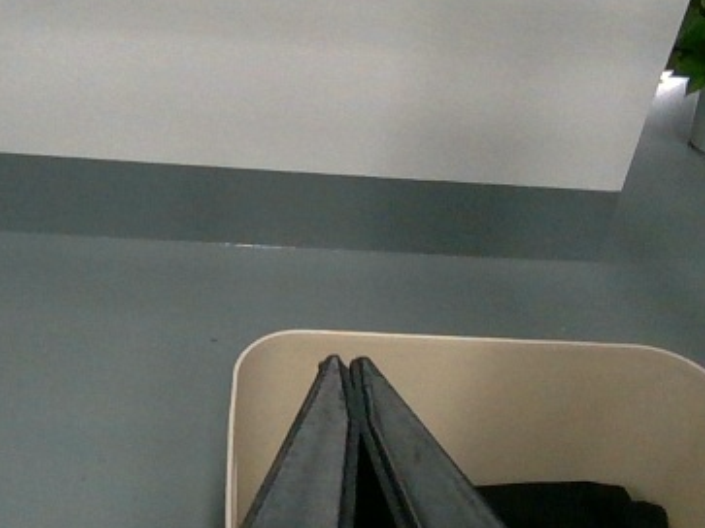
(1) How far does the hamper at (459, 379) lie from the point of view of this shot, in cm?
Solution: about 61.2 cm
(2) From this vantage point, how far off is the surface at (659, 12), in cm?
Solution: about 93.2 cm
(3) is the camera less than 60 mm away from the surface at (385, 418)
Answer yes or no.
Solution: no
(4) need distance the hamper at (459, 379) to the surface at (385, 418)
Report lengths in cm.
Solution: about 53.6 cm
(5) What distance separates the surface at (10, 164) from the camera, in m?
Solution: about 0.956 m
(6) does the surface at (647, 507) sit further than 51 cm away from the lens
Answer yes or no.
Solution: yes
